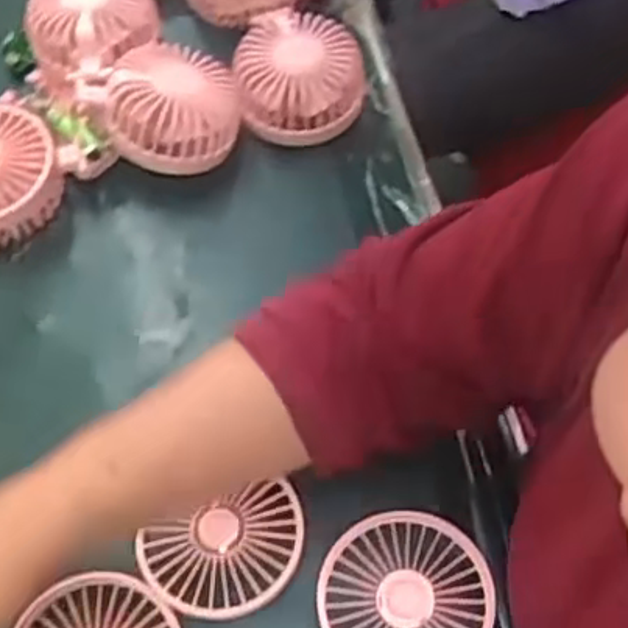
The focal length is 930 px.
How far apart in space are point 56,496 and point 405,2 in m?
0.895

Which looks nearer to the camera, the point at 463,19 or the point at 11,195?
the point at 11,195

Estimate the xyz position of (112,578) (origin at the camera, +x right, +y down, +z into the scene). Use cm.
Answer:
(-10.4, 13.7, 48.2)

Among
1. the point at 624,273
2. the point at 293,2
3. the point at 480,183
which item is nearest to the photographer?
the point at 624,273

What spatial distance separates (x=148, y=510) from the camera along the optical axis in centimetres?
40.5

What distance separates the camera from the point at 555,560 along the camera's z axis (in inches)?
13.78

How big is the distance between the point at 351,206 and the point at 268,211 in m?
0.053

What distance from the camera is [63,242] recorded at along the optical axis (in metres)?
0.595

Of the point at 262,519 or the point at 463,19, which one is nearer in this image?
the point at 262,519

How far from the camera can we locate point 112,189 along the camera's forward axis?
2.003 feet

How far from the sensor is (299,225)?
0.592m

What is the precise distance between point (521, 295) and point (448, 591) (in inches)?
7.77

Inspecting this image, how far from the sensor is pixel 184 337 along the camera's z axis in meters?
0.552

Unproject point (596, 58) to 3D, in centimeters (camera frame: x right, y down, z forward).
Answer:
(24.9, -22.6, 82.7)

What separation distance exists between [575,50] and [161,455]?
1.936 ft

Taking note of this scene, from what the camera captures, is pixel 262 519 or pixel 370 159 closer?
pixel 262 519

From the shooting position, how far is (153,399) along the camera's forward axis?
412mm

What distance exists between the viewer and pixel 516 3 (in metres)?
0.807

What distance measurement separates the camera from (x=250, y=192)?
60.2 cm

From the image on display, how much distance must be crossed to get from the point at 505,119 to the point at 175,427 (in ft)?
1.964

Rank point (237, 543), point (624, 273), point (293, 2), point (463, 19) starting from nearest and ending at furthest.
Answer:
point (624, 273) → point (237, 543) → point (293, 2) → point (463, 19)

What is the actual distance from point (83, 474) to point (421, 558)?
0.193 m

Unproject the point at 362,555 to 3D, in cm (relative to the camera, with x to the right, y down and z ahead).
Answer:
(2.5, 12.6, 48.7)
